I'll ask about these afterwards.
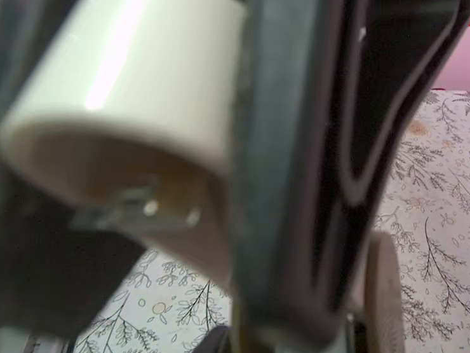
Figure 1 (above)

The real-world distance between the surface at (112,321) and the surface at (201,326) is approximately 6.1 cm.
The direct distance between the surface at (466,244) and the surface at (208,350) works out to 38.5 cm.
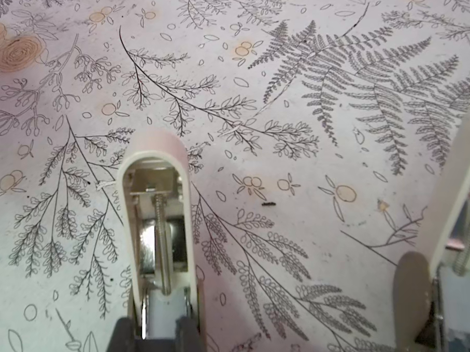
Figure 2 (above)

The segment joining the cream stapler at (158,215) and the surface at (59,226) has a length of 8.3 cm.
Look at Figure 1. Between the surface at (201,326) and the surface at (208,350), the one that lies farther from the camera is the surface at (201,326).
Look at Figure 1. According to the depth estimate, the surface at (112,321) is 35.9 cm from the camera.
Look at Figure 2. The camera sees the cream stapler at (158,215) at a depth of 10.6 cm.
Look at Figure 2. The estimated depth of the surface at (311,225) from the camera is 17.1 cm.
